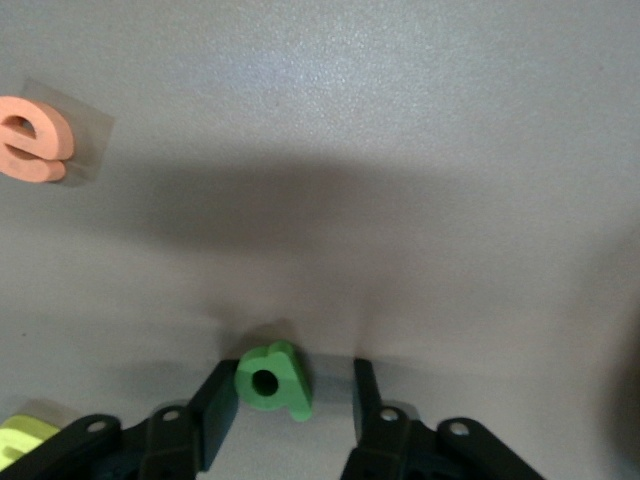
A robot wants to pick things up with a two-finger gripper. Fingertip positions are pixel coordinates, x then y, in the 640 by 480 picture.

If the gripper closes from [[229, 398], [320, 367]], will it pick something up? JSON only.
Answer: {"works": true}

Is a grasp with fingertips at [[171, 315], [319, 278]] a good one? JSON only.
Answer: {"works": false, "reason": "misses"}

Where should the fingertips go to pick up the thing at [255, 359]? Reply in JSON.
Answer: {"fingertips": [[219, 399], [330, 367]]}

